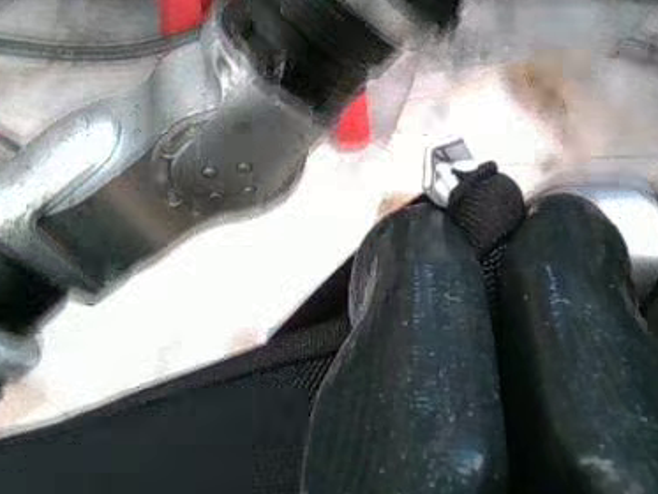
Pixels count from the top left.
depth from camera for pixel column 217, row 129 25.7cm
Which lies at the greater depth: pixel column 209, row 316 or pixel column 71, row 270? Pixel column 209, row 316
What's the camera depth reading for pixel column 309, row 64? 25.2cm
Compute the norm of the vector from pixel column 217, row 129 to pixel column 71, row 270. 7.7cm
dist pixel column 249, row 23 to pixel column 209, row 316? 79.4cm
